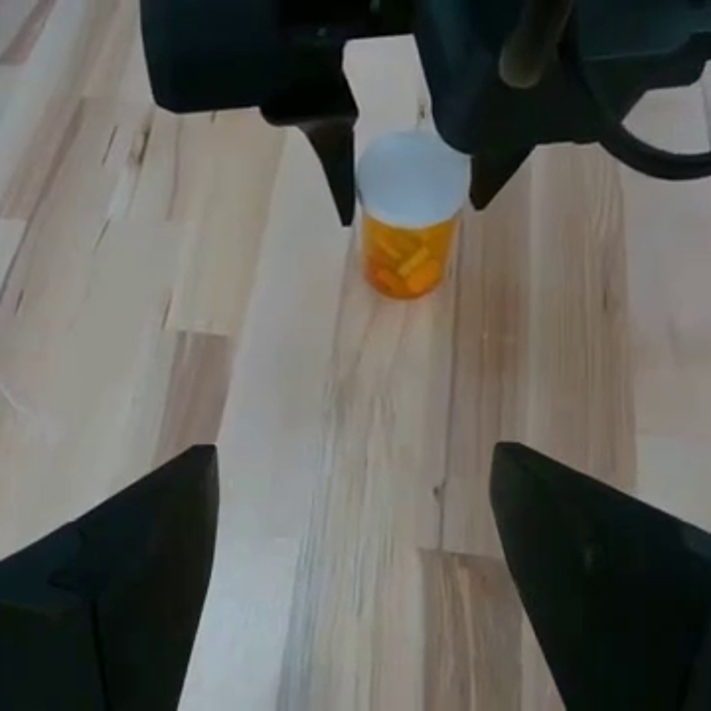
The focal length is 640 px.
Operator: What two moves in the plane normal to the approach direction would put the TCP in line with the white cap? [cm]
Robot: 3.3 to the right; 4.0 up
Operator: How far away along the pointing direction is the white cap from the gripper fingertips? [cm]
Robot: 16.6
